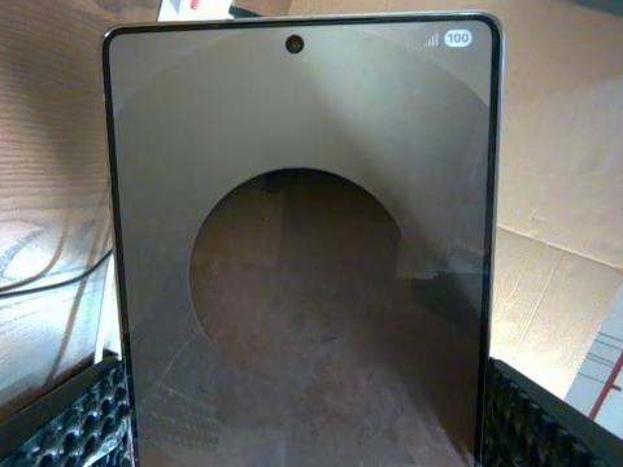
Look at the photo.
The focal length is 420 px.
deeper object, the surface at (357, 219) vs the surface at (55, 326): surface at (55, 326)
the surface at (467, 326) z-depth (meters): 0.090
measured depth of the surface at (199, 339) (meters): 0.091
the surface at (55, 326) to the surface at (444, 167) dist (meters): 0.473
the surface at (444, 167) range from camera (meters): 0.085
